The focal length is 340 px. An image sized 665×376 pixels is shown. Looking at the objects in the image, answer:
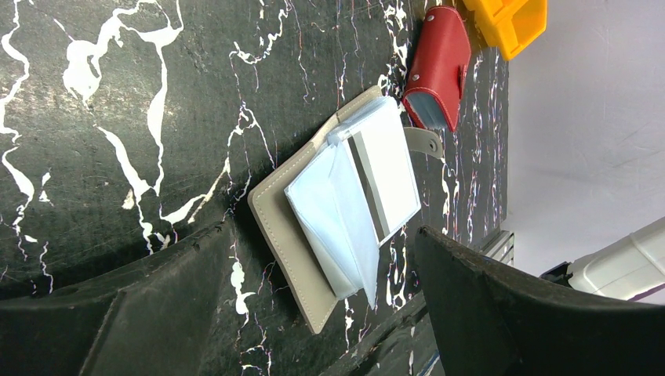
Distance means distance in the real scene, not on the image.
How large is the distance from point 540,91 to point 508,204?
9.52 inches

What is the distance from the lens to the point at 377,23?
0.274 meters

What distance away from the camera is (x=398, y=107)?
309 millimetres

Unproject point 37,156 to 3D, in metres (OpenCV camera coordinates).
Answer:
(-0.094, -0.011, 0.109)

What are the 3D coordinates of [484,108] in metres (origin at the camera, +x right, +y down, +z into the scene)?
(0.254, -0.133, 0.541)

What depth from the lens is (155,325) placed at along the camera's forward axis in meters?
0.087

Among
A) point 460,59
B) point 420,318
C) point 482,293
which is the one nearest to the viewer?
point 482,293

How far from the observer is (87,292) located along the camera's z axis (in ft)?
0.242

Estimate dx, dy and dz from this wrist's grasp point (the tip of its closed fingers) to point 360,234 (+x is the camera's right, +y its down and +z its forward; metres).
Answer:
(0.023, 0.009, 0.056)

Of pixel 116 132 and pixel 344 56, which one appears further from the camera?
pixel 344 56

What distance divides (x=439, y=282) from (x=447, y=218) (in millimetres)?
324

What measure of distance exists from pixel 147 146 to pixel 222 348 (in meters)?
0.104

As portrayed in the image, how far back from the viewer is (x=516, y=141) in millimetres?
711

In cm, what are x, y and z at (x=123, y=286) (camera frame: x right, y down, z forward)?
(-4.7, 2.2, 7.9)

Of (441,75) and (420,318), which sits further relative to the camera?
(420,318)

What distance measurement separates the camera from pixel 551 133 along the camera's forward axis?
26.42 inches

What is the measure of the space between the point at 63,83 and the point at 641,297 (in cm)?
57.8

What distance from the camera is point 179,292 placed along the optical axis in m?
0.100

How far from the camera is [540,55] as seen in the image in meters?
0.668

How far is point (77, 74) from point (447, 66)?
0.288m

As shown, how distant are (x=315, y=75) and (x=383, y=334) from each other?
0.756 ft

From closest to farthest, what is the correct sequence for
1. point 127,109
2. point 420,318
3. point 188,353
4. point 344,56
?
point 188,353
point 127,109
point 344,56
point 420,318

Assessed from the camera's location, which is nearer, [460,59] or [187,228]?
[187,228]

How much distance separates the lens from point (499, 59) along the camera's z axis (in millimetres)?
623

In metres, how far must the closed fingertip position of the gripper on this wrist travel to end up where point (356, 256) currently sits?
0.053

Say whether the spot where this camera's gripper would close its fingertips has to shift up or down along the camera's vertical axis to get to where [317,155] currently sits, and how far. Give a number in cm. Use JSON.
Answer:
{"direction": "up", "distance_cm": 3.8}

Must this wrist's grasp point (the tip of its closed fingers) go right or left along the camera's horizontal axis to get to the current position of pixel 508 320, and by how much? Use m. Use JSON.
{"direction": "right", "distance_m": 0.043}
